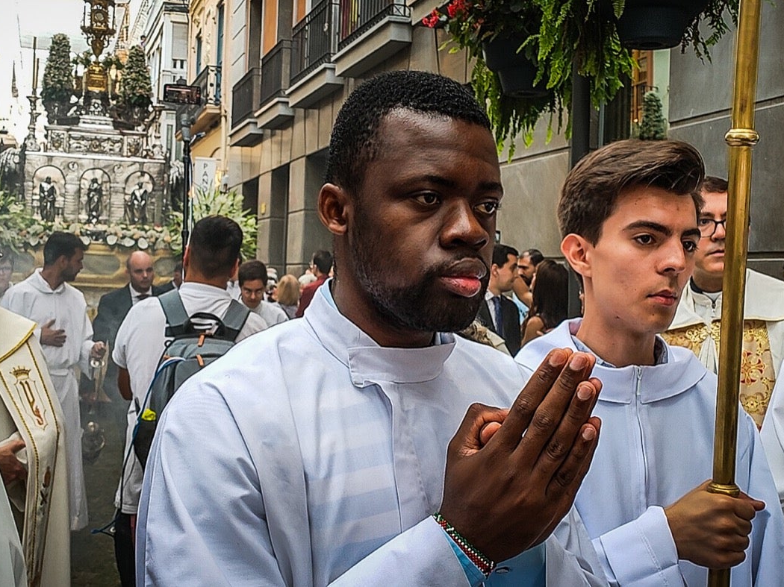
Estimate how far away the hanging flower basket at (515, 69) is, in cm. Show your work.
Endpoints: (501, 34), (527, 98)
Actual size ≈ 27.5 cm
Apparent size = √((527 − 501)² + (98 − 34)²) = 69 px
Focal length ≈ 1010 px
Distance = focal length × actual size ÷ apparent size = 1010 × 27.5 ÷ 69 = 402.5 cm
